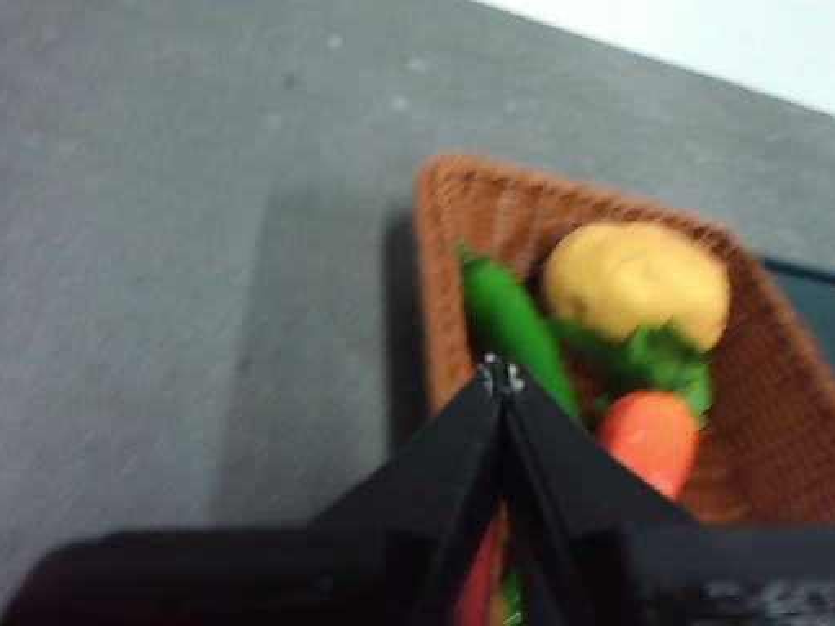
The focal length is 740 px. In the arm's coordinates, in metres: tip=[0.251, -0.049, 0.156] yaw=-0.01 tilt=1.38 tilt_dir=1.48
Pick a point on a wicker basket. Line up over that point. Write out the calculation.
Wicker basket: at (790, 455)
Where the gripper would land: below the image
Error right in the image ≈ 0.178 m
Error up in the image ≈ 0.129 m
Image right, in the arm's axes = (cos(yaw), sin(yaw)) = (cos(-0.01), sin(-0.01)) = (1.000, -0.010)
Image up, in the arm's axes = (-sin(yaw), cos(yaw)) = (0.010, 1.000)
Move = error right × image right + error up × image up = 0.178 × (1.000, -0.010) + 0.129 × (0.010, 1.000) = (0.179, 0.127) m
New position = tip + move = (0.251, -0.049) + (0.179, 0.127) = (0.430, 0.078) m
Length of the move = √(0.179² + 0.127²) = 0.219 m
Lined up already (within 0.02 m)? 0.219 ≥ 0.02, so no
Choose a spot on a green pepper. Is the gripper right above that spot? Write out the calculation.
Green pepper: at (507, 324)
Where the gripper would land: below the image
Error right in the image ≈ 0.041 m
Error up in the image ≈ 0.151 m
Image right, in the arm's axes = (cos(yaw), sin(yaw)) = (cos(-0.01), sin(-0.01)) = (1.000, -0.010)
Image up, in the arm's axes = (-sin(yaw), cos(yaw)) = (0.010, 1.000)
Move = error right × image right + error up × image up = 0.041 × (1.000, -0.010) + 0.151 × (0.010, 1.000) = (0.043, 0.151) m
New position = tip + move = (0.251, -0.049) + (0.043, 0.151) = (0.294, 0.102) m
Length of the move = √(0.043² + 0.151²) = 0.157 m
Lined up (within 0.02 m)? 0.157 ≥ 0.02, so no
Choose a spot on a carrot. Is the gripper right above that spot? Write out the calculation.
Carrot: at (647, 430)
Where the gripper would land: below the image
Error right in the image ≈ 0.098 m
Error up in the image ≈ 0.106 m
Image right, in the arm's axes = (cos(yaw), sin(yaw)) = (cos(-0.01), sin(-0.01)) = (1.000, -0.010)
Image up, in the arm's axes = (-sin(yaw), cos(yaw)) = (0.010, 1.000)
Move = error right × image right + error up × image up = 0.098 × (1.000, -0.010) + 0.106 × (0.010, 1.000) = (0.099, 0.105) m
New position = tip + move = (0.251, -0.049) + (0.099, 0.105) = (0.350, 0.056) m
Length of the move = √(0.099² + 0.105²) = 0.144 m
Lined up (within 0.02 m)? 0.144 ≥ 0.02, so no
